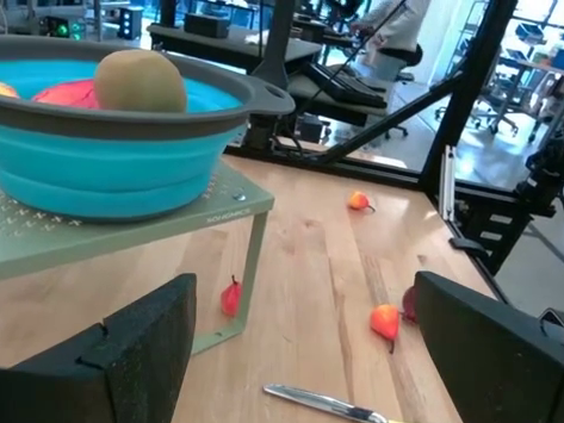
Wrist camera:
Q1. Would a small leftward shift of the gripper, as seen by the wrist camera, take it toward or away from the tan-green oval fruit near [138, 82]?
A. away from
B. toward
A1. B. toward

Q2. Would the test x < width / 2 evaluate to true for the tan-green oval fruit near [138, 82]?
A. yes
B. no
A2. A. yes

